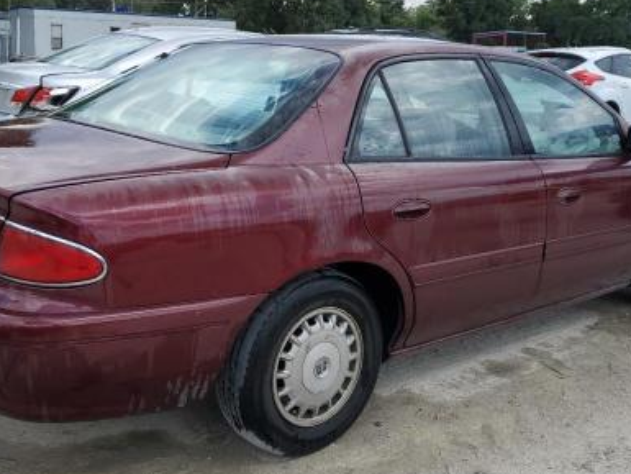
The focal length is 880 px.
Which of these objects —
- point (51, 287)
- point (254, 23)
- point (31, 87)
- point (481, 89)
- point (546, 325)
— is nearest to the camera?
point (51, 287)

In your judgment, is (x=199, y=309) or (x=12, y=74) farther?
(x=12, y=74)

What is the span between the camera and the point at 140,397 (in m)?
2.87

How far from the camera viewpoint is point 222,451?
11.2ft

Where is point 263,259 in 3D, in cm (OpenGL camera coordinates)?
(-18, -8, -301)

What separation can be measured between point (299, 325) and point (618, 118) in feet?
8.06

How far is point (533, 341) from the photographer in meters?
4.81

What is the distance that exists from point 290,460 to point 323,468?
0.13 metres

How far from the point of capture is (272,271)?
305 cm

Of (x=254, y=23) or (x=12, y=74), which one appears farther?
(x=254, y=23)

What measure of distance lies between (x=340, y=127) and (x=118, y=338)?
1.21 metres

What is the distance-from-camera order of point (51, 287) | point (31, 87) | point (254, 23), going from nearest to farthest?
point (51, 287)
point (31, 87)
point (254, 23)

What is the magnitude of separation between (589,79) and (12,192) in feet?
35.6

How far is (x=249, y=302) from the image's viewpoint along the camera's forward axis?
301 cm

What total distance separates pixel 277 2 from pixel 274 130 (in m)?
78.1

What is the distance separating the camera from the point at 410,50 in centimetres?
383

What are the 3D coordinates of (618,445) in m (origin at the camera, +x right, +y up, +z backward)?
(1.25, -0.86, -3.64)

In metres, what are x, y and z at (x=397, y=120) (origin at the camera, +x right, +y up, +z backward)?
(0.34, 0.48, -3.61)

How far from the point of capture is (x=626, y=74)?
12651 mm

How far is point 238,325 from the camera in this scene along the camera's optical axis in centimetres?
300

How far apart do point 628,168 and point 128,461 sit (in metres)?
2.95

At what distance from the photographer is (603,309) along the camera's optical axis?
5470 millimetres
